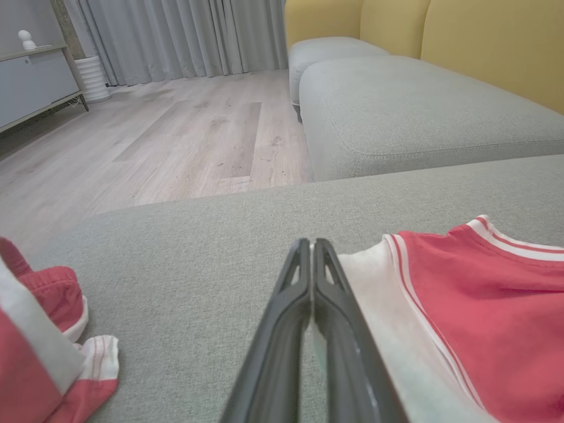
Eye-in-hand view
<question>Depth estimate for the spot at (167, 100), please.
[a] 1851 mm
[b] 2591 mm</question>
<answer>b</answer>
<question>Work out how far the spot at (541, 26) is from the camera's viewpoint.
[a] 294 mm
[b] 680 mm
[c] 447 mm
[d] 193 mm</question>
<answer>b</answer>
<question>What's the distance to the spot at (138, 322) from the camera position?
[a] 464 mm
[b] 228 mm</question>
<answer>b</answer>
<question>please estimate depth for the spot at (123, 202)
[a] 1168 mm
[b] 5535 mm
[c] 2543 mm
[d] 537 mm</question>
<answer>a</answer>
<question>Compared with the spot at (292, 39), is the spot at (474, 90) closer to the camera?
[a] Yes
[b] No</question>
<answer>a</answer>
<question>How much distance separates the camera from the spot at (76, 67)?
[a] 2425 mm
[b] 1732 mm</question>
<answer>a</answer>
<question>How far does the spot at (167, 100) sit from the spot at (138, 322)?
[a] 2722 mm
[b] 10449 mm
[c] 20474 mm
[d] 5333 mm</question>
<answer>a</answer>
